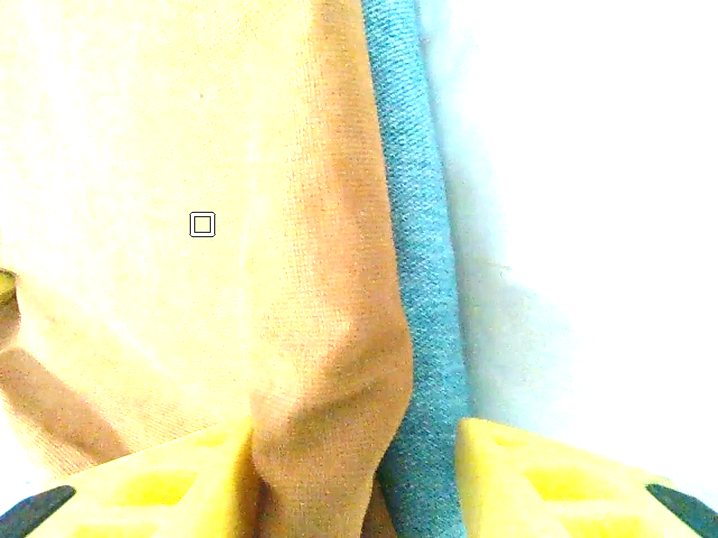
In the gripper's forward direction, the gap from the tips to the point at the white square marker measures 6.4 cm.
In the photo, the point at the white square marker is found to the left of the gripper.
